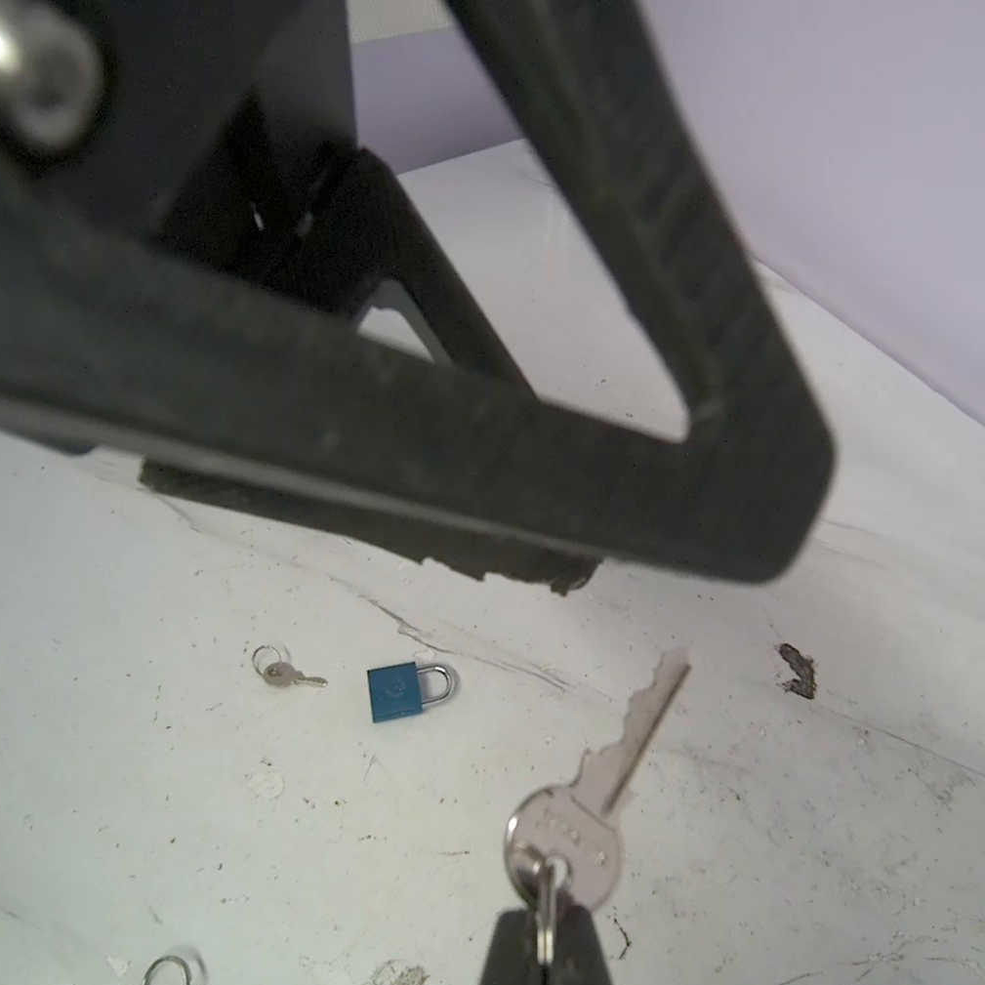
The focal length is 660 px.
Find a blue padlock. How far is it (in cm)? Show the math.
Pixel: (394, 685)
Edge pixels: (369, 696), (456, 681)
Size in pixels = √((456 − 369)² + (696 − 681)²) = 88 px
Actual size ≈ 4.4 cm
Depth = focal length × actual size ÷ size in pixels = 660 × 4.4 ÷ 88 = 33.0 cm
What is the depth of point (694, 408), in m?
0.059
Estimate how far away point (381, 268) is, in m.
0.117
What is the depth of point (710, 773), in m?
0.328
